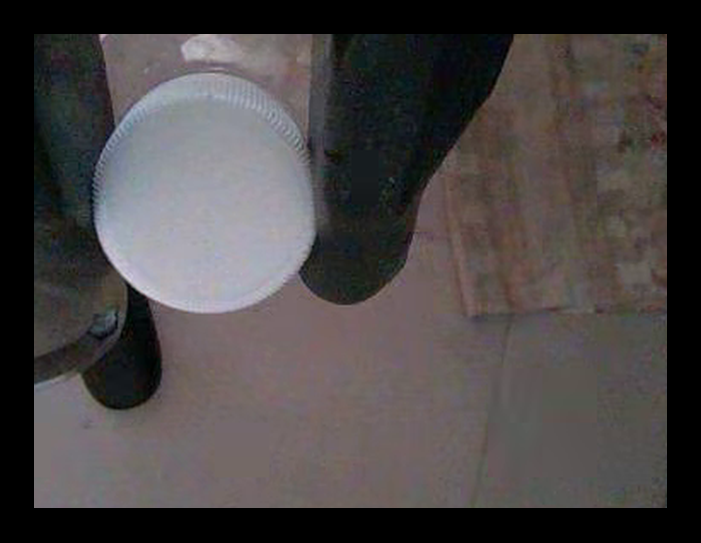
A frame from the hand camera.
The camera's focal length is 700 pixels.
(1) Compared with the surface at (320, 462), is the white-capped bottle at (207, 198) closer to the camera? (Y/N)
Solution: Y
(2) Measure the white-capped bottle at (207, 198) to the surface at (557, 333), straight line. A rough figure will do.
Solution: approximately 0.66 meters
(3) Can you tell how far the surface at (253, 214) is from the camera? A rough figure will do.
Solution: approximately 0.08 meters
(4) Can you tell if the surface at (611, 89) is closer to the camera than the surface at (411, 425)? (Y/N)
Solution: N
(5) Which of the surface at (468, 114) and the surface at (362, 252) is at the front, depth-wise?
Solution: the surface at (468, 114)
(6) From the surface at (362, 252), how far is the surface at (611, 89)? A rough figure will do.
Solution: approximately 0.75 meters
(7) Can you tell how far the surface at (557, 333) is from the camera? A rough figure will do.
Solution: approximately 0.70 meters
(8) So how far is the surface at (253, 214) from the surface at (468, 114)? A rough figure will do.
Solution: approximately 0.03 meters
